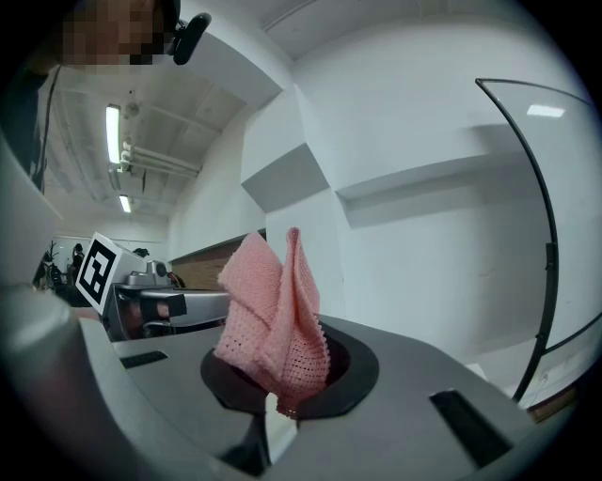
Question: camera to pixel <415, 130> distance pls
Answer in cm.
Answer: 37.2 centimetres

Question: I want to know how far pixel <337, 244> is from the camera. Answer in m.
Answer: 0.520 metres

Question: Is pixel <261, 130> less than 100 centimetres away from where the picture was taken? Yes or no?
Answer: Yes

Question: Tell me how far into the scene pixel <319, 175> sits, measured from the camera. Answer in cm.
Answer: 52.4 centimetres

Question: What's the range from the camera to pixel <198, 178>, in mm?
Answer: 1843 millimetres

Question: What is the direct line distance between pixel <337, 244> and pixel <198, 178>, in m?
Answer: 2.406 metres

